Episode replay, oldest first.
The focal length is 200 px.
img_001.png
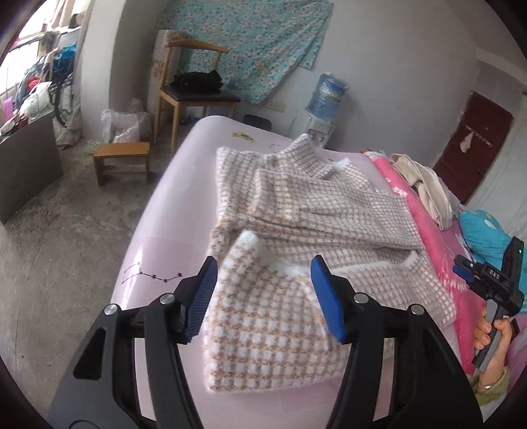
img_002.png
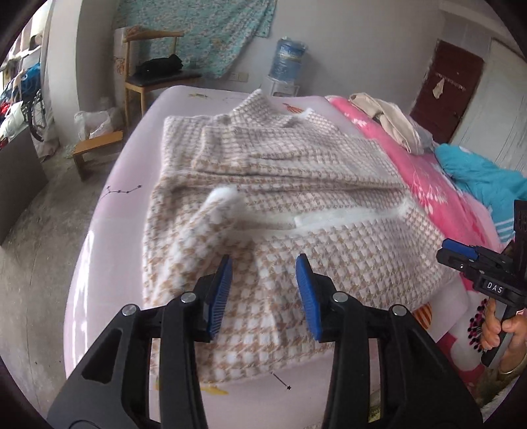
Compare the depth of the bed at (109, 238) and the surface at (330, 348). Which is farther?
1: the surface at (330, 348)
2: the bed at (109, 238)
2
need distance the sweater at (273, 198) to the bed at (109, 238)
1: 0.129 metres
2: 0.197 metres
2
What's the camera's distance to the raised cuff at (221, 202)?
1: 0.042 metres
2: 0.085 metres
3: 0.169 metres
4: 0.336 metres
3
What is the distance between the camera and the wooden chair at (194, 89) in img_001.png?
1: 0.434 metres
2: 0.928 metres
2
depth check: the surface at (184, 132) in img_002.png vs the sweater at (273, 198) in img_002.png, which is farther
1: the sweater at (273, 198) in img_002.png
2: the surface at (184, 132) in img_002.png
2
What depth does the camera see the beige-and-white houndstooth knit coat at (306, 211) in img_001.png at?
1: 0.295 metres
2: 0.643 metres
1
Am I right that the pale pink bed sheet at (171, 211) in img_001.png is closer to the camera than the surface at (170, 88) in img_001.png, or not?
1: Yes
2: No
1
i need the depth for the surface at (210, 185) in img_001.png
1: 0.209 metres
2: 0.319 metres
2
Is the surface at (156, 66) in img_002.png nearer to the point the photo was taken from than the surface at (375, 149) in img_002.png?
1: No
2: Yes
1
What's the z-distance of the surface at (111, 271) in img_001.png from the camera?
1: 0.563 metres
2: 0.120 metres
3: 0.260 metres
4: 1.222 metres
1
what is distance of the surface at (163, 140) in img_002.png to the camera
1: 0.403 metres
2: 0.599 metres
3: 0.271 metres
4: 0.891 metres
3
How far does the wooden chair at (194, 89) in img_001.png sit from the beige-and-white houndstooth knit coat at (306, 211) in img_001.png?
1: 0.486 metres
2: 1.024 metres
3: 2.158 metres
2
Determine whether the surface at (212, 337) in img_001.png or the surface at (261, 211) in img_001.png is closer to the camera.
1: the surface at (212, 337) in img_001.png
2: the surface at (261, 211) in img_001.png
1
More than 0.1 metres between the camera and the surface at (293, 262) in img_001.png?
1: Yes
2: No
1
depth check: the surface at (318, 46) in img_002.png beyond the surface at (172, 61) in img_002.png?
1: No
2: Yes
2
